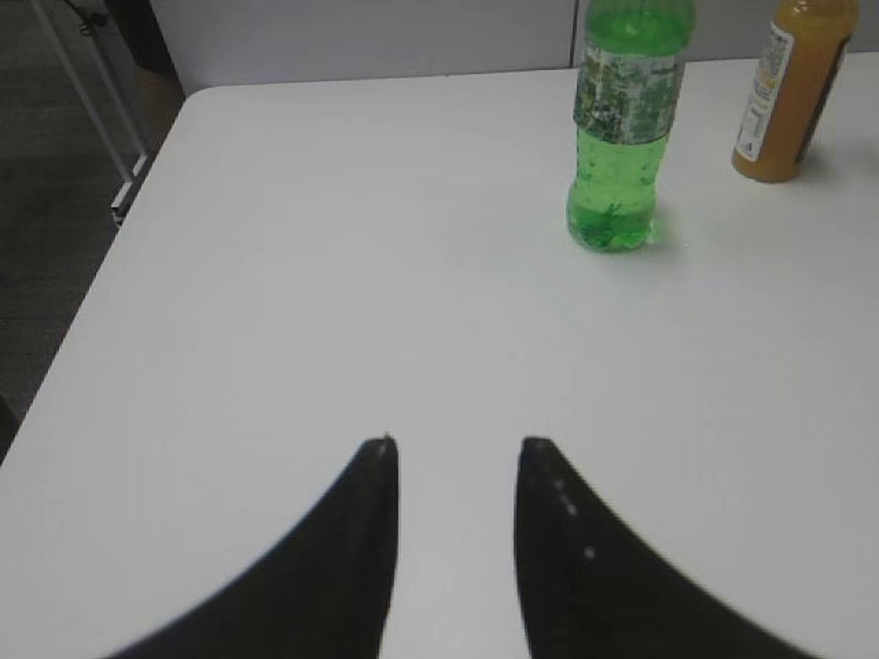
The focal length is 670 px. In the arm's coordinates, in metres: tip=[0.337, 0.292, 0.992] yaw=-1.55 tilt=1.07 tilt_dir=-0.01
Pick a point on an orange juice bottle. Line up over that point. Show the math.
Orange juice bottle: at (811, 30)
Going straight down, the gripper lands: below the image
Gap right in the image ≈ 0.233 m
Gap up in the image ≈ 0.363 m
Image right, in the arm's axes = (cos(yaw), sin(yaw)) = (cos(-1.55), sin(-1.55)) = (0.021, -1.000)
Image up, in the arm's axes = (-sin(yaw), cos(yaw)) = (1.000, 0.021)
Move = gap right × image right + gap up × image up = 0.233 × (0.021, -1.000) + 0.363 × (1.000, 0.021) = (0.368, -0.225) m
New position = tip + move = (0.337, 0.292) + (0.368, -0.225) = (0.705, 0.067) m
Length of the move = √(0.368² + (-0.225)²) = 0.431 m
Lined up already (within 0.02 m)? 0.431 ≥ 0.02, so no
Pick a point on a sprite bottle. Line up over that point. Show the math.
Sprite bottle: at (636, 37)
Going straight down, the gripper lands: below the image
Gap right in the image ≈ 0.101 m
Gap up in the image ≈ 0.293 m
Image right, in the arm's axes = (cos(yaw), sin(yaw)) = (cos(-1.55), sin(-1.55)) = (0.021, -1.000)
Image up, in the arm's axes = (-sin(yaw), cos(yaw)) = (1.000, 0.021)
Move = gap right × image right + gap up × image up = 0.101 × (0.021, -1.000) + 0.293 × (1.000, 0.021) = (0.295, -0.095) m
New position = tip + move = (0.337, 0.292) + (0.295, -0.095) = (0.632, 0.197) m
Length of the move = √(0.295² + (-0.095)²) = 0.310 m
Lined up already (within 0.02 m)? 0.310 ≥ 0.02, so no
